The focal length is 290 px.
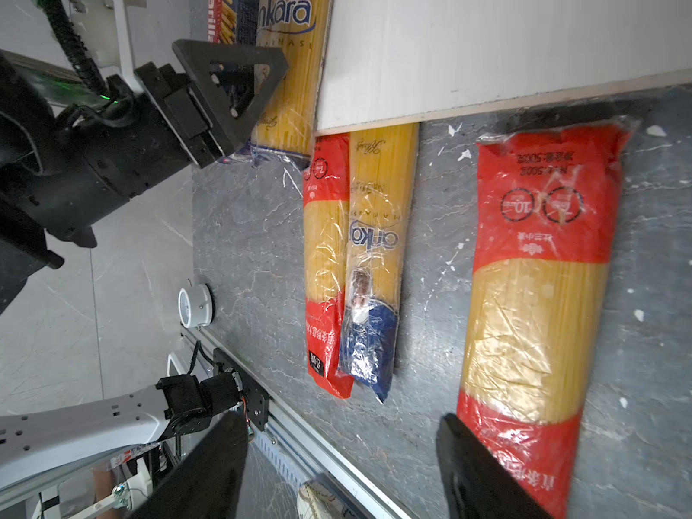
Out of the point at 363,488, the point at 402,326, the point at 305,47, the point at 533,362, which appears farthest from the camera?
the point at 363,488

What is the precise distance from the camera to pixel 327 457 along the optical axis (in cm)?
41.0

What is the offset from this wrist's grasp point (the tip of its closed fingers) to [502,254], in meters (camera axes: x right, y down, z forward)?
(0.113, -0.054, 0.112)

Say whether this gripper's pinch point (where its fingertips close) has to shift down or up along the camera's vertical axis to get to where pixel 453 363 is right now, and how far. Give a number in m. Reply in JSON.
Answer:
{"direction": "down", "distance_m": 0.039}

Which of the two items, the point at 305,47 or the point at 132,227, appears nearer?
the point at 305,47

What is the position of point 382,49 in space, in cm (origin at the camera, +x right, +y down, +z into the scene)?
(2.7, -14.9, 22.1)

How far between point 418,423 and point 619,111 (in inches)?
11.29

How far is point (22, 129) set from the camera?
0.531ft

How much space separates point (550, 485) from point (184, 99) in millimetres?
355

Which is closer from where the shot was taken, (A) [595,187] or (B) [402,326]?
(A) [595,187]

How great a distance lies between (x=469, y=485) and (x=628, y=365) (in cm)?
19.7

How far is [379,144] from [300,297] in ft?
0.76

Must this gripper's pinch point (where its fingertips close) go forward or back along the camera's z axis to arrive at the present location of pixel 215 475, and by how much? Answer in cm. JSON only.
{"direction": "back", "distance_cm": 2.7}

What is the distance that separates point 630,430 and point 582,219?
0.14 meters

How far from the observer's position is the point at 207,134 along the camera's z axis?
207 mm

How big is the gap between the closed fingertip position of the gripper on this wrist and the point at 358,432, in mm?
310

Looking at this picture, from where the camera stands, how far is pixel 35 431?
327mm

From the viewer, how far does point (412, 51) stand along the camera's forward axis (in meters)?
0.21

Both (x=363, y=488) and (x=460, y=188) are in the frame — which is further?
(x=363, y=488)

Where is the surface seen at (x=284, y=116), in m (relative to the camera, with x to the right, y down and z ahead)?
(-0.055, -0.118, 0.254)

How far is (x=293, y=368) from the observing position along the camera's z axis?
445 mm

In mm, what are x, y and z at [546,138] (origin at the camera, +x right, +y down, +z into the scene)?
(128, -72, 188)

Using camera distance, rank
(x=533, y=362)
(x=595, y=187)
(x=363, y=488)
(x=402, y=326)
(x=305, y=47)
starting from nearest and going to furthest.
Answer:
(x=595, y=187) < (x=533, y=362) < (x=305, y=47) < (x=402, y=326) < (x=363, y=488)

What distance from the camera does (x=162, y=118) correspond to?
20.4 cm

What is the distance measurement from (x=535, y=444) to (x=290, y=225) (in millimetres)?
342

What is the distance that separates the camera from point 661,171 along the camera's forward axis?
7.00 inches

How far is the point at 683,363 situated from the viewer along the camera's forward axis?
179mm
